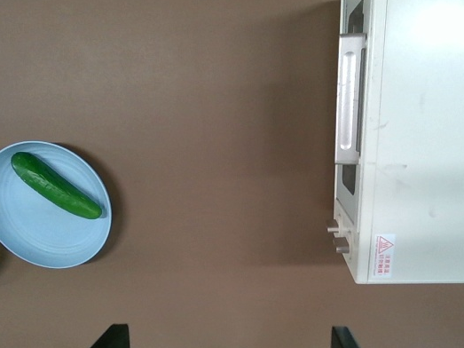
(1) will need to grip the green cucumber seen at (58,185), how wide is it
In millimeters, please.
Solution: 42
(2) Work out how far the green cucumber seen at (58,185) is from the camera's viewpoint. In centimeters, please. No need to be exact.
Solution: 56
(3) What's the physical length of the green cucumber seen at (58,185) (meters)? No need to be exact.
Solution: 0.16
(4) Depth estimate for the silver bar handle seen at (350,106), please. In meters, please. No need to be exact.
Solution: 0.36
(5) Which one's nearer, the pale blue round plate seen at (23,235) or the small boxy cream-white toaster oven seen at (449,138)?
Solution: small boxy cream-white toaster oven
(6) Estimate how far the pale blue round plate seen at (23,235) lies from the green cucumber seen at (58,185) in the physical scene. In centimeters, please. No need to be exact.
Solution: 14
